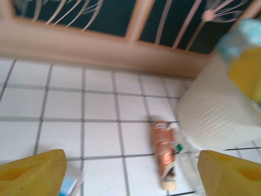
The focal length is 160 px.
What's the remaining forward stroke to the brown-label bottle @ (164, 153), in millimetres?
Roughly 224 millimetres
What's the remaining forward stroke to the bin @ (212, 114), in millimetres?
Roughly 296 millimetres
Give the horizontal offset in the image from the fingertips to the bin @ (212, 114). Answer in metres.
Right 0.216 metres
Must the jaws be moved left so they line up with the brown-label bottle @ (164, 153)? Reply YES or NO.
NO
